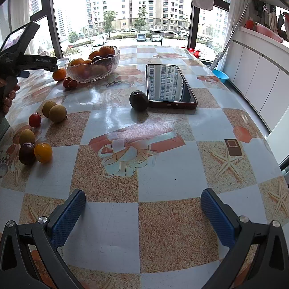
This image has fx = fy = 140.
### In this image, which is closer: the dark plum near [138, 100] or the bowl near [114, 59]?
The dark plum.

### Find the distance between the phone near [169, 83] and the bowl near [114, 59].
Approximately 11.7 cm.

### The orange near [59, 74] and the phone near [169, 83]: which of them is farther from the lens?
The orange.

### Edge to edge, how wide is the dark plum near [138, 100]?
Approximately 2.3 cm.

